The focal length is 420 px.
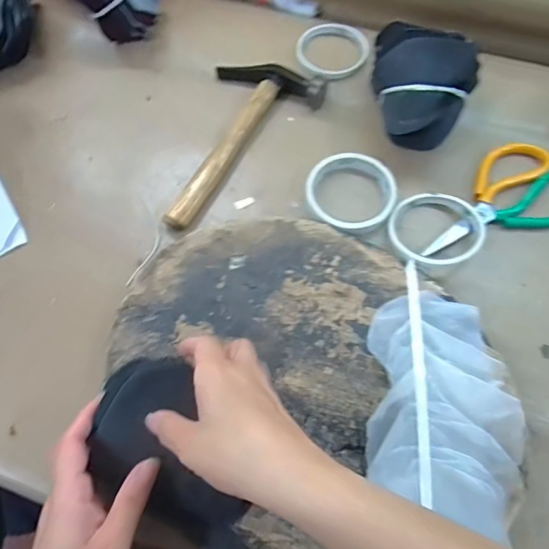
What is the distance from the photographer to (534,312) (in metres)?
0.389

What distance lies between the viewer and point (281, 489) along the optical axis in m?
0.224

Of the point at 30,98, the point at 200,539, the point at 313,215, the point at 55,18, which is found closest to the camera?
the point at 200,539

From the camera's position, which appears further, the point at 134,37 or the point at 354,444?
the point at 134,37

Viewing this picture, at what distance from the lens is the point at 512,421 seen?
1.043 feet

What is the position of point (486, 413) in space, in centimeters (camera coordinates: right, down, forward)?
(16.3, 10.6, 32.2)

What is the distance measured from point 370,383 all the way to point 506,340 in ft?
0.452

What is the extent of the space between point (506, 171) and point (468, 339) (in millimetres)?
191

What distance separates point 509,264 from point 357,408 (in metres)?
0.209

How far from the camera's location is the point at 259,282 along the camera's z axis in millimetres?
390

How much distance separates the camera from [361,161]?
438 mm

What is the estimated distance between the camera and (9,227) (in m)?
0.429

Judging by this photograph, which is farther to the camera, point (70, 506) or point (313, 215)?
point (313, 215)

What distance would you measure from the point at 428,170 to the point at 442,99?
7.1 centimetres

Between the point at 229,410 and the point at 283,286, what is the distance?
16.2 centimetres

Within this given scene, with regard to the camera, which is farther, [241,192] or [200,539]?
[241,192]

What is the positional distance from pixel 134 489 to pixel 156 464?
20 mm

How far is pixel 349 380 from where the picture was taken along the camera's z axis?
0.356 m

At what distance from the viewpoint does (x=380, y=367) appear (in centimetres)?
35.8

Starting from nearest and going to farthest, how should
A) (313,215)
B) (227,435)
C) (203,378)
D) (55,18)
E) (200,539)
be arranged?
(227,435) < (203,378) < (200,539) < (313,215) < (55,18)

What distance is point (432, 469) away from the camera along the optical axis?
0.313 m

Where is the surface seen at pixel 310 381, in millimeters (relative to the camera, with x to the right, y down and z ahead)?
(31, 91, 355)

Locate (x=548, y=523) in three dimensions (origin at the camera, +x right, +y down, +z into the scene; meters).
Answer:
(0.209, 0.190, 0.321)
